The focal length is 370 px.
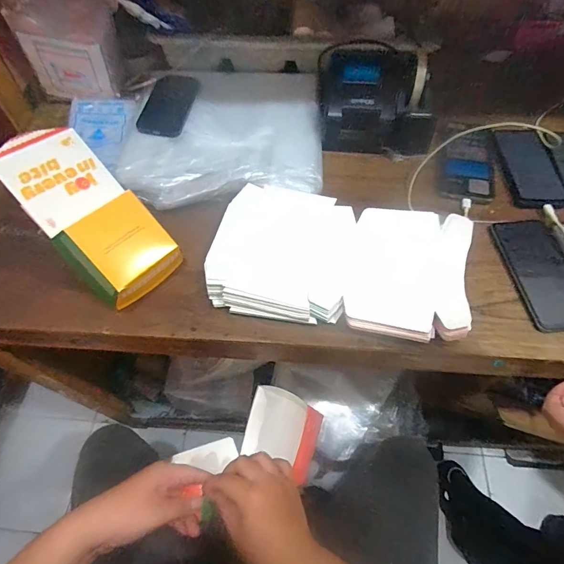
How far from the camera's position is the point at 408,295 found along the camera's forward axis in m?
0.45

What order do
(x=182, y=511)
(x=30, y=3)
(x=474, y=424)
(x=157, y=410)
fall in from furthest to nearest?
(x=474, y=424) → (x=157, y=410) → (x=30, y=3) → (x=182, y=511)

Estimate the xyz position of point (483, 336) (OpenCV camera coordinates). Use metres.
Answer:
(0.244, 0.066, 0.450)

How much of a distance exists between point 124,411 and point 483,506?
91.4cm

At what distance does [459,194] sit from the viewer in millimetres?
551

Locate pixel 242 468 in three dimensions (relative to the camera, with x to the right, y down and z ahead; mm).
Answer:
(-43, 197, 384)

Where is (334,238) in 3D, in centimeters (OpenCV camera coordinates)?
(7.1, -5.9, 50.0)

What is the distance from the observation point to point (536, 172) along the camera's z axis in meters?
0.55

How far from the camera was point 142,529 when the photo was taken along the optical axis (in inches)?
14.09

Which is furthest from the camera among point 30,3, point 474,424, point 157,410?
point 474,424

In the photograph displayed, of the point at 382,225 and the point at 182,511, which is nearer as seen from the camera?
the point at 182,511

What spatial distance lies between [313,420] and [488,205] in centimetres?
39.1

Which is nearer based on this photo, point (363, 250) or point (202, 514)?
point (202, 514)

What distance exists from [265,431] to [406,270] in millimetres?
314

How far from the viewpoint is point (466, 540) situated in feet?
2.99

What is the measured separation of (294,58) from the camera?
65.1cm

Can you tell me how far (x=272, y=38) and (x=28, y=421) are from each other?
1.15 meters

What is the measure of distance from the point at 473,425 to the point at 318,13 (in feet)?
3.54

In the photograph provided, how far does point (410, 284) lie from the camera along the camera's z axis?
46.2 centimetres

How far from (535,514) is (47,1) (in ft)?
4.84

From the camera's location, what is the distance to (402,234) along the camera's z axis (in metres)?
0.50

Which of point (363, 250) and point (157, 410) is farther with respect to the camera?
point (157, 410)

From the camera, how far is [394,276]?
0.47m
